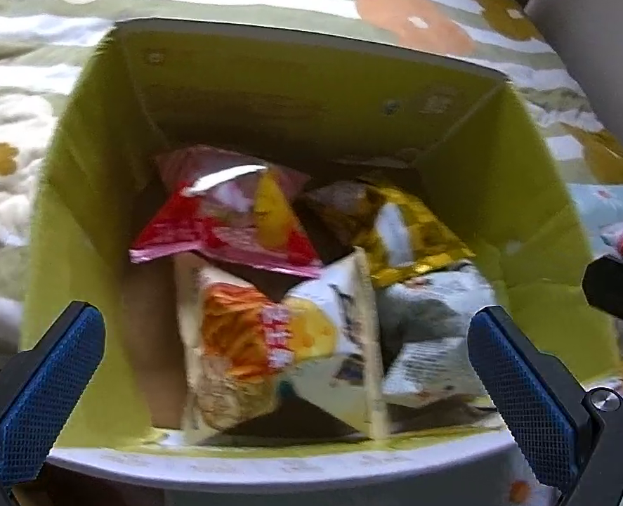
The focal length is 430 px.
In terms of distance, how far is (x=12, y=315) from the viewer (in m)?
0.41

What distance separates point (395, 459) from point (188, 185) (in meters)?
0.19

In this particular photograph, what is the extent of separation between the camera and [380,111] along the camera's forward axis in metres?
0.32

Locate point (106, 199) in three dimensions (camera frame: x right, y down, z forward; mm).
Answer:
(-130, -31, 252)

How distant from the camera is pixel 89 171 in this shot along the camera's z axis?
0.727 feet

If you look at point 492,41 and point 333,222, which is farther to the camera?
point 492,41

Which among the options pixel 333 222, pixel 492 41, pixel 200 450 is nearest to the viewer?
pixel 200 450

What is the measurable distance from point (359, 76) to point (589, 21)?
4.016 ft

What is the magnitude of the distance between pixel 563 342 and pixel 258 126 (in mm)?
277

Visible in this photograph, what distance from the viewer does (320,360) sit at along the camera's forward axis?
225 millimetres

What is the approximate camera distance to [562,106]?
86.9 centimetres

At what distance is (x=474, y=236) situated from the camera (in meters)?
0.34

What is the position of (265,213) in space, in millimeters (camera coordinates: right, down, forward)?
(-28, -24, 257)

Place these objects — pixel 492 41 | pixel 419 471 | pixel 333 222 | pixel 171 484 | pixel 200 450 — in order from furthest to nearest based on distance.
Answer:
pixel 492 41
pixel 333 222
pixel 200 450
pixel 419 471
pixel 171 484

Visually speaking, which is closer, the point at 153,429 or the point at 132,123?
the point at 153,429

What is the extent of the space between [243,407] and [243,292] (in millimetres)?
66

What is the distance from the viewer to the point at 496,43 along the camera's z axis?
3.047 feet

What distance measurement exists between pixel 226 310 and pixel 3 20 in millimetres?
772

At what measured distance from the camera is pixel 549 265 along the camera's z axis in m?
0.28

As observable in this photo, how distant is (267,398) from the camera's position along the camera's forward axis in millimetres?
232

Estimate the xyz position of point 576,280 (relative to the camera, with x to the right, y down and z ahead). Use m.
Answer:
(0.178, 0.025, 0.252)

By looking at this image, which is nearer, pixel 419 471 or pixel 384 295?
pixel 419 471

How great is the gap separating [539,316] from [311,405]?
0.557 ft
